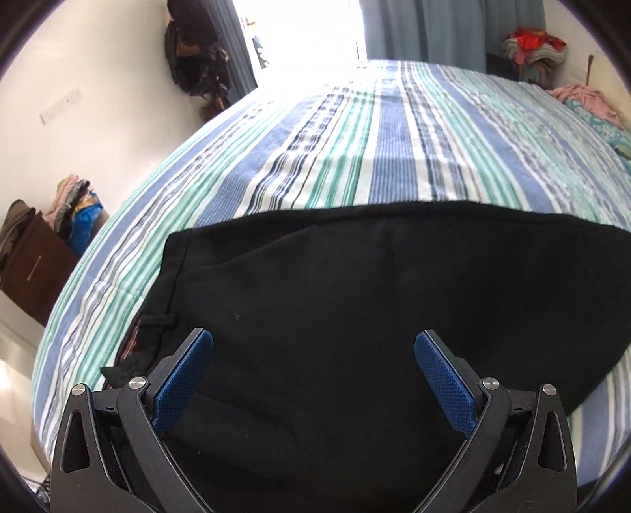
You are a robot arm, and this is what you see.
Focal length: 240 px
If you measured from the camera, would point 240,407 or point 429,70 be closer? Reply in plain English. Point 240,407 is nearer the lens.
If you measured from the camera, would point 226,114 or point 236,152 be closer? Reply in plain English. Point 236,152 is nearer the lens.
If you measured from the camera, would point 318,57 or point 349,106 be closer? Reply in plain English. Point 349,106 is nearer the lens.
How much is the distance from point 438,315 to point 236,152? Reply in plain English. Approximately 0.389 meters.
